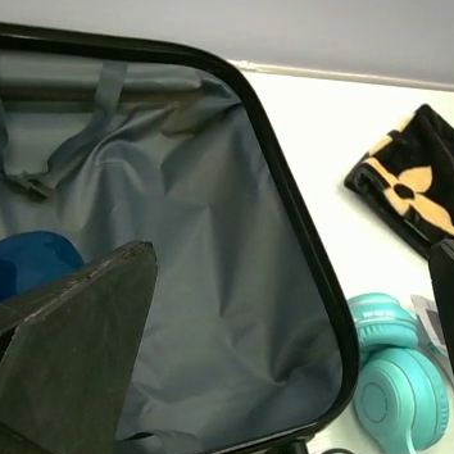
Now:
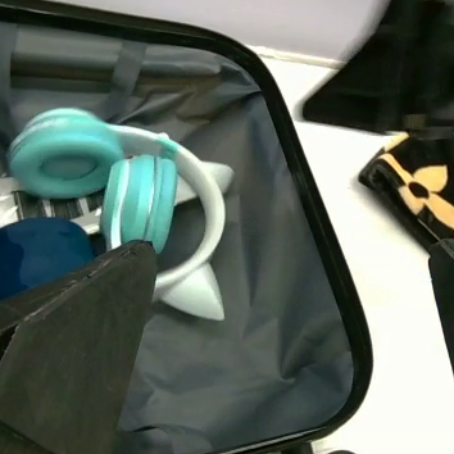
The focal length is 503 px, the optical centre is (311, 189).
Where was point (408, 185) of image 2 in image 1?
[393, 187]
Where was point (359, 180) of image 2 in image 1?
[345, 185]
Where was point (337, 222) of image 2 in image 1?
[325, 227]
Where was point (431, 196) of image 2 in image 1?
[417, 197]
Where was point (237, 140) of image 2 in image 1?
[221, 151]
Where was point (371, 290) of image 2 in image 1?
[361, 292]
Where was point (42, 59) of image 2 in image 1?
[26, 82]
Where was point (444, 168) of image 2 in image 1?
[428, 169]
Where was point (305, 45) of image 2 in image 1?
[287, 56]
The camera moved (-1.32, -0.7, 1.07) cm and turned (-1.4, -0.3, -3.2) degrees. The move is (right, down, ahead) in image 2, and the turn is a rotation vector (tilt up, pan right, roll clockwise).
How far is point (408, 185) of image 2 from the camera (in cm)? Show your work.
Match in image 1: (393, 187)
Lens distortion: small
Without the rotation = (393, 187) rotated by (1.4, 0.3, 3.2) degrees = (396, 179)
Disparity in x = 396 - 408 = -12 px
Pixels from centre = 396 - 311 = 85 px
Depth = (focal length * move right - pixels from centre * move ahead) / disparity = (503 * (-1.32) - 85 * 1.07) / (-12) = (-663.96 - 90.95) / (-12) = -754.91 / (-12) = 62.9 cm
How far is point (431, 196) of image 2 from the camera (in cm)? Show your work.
Match in image 1: (417, 197)
Lens distortion: small
Without the rotation = (417, 197) rotated by (1.4, 0.3, 3.2) degrees = (419, 191)
Disparity in x = 419 - 431 = -12 px
Pixels from centre = 419 - 311 = 108 px
Depth = (focal length * move right - pixels from centre * move ahead) / disparity = (503 * (-1.32) - 108 * 1.07) / (-12) = (-663.96 - 115.56) / (-12) = -779.52 / (-12) = 65.0 cm
